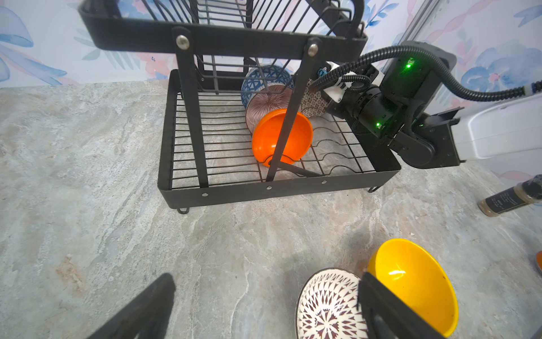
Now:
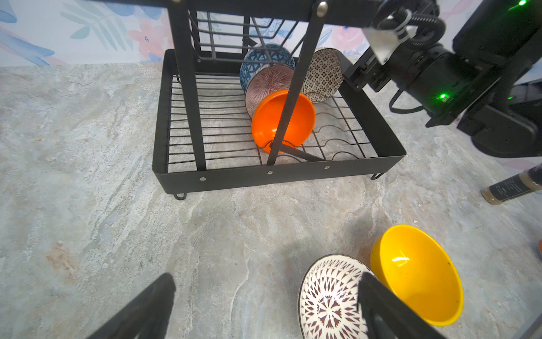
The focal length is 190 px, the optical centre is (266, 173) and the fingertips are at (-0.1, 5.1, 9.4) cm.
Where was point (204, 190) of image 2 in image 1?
[206, 204]
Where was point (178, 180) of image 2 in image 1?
[181, 196]
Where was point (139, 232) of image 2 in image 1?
[143, 245]
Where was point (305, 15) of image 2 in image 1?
[298, 54]
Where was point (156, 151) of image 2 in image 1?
[161, 167]
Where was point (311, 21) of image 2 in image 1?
[304, 59]
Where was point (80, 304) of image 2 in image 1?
[87, 316]
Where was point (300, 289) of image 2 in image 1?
[298, 303]
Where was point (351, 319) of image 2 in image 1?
[348, 332]
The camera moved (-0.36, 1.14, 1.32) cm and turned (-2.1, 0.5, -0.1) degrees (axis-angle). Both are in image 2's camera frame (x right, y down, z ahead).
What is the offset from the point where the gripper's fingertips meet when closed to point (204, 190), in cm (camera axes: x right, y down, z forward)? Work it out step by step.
Match in image 1: (206, 204)
Lens distortion: small
Without the rotation = (206, 204) rotated by (2.1, -0.5, 0.1) degrees = (204, 197)
Shift in y = 197 − 190 = 7 px, too small to triangulate
Depth ≈ 28.5 cm
Right of the camera ≈ -9.3 cm
Down from the camera ≈ 2.3 cm
From the fingertips = (right, down, depth) − fingertips = (-9.3, 2.3, 28.5) − (-0.1, 5.1, 9.4) = (-9.2, -2.8, 19.1) cm
Would the fingertips close on that exact spot? no
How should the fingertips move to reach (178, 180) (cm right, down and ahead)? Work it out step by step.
Match in image 1: (181, 196)
Lens distortion: small
Without the rotation = (181, 196) rotated by (2.1, -0.5, 0.1) degrees = (179, 189)
Shift in y = 189 − 180 = 9 px, too small to triangulate
Depth ≈ 25.1 cm
Right of the camera = (x − centre x) × depth ÷ focal length = (178 − 266) × 25.1 ÷ 190 = -11.6 cm
Down from the camera = (y − centre y) × depth ÷ focal length = (180 − 173) × 25.1 ÷ 190 = 0.9 cm
From the fingertips = (right, down, depth) − fingertips = (-11.6, 0.9, 25.1) − (-0.1, 5.1, 9.4) = (-11.5, -4.2, 15.7) cm
Would the fingertips close on that exact spot? no
